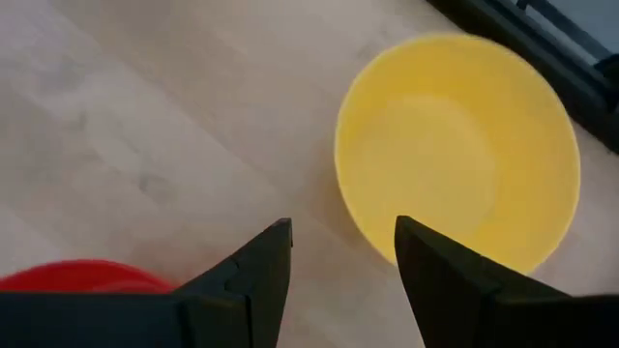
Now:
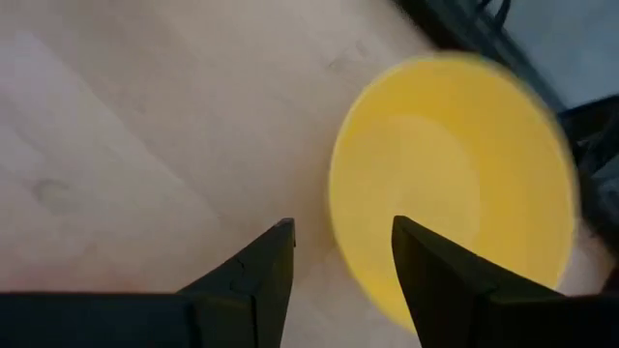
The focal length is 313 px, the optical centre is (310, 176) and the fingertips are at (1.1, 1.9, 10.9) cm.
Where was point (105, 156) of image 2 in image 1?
[186, 150]
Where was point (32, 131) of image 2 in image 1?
[130, 137]
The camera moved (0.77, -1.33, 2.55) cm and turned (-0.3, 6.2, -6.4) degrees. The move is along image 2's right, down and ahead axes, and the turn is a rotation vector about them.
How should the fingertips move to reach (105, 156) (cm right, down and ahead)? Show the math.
In image 1: (186, 150)
Lens distortion: small
Corrected for the turn = (186, 150) rotated by (0.3, -6.2, 6.4) degrees = (149, 131)
Shift in x = 149 − 105 = 44 px
Pixels from centre = 149 − 310 = -161 px
Depth = (focal length × move right − pixels from centre × move ahead) / shift = (313 × 0.77 − (-161) × 2.55) / 44 = (241.01 − (-410.55)) / 44 = 651.56 / 44 = 14.8 cm
Right of the camera = (x − centre x) × depth / focal length = (105 − 310) × 14.8 / 313 = -9.7 cm
Down from the camera = (y − centre y) × depth / focal length = (156 − 176) × 14.8 / 313 = -0.9 cm
From the fingertips = (right, down, depth) − fingertips = (-9.7, -0.9, 14.8) − (1.1, 1.9, 10.9) = (-10.8, -2.8, 3.9) cm
Would the fingertips close on that exact spot? no
